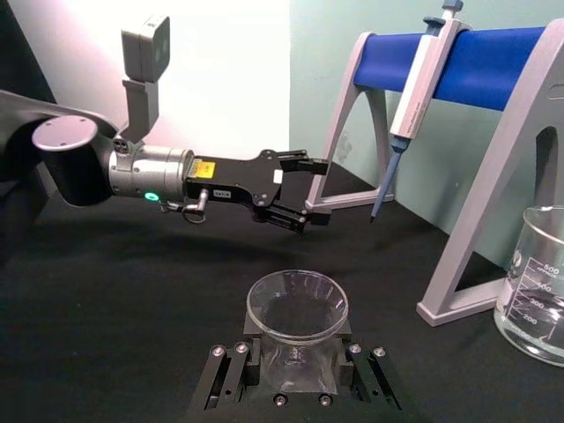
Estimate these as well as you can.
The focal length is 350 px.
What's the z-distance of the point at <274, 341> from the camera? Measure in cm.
The point at <274, 341> sits about 13.9 cm away.
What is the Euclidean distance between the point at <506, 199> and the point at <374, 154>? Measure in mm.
Best guess: 290 mm.
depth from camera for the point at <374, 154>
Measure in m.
Close to 0.678 m.
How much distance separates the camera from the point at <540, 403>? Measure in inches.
Approximately 10.6 in.
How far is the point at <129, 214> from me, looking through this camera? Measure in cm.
Maybe 56.5 cm.
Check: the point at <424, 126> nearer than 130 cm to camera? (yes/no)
Yes.
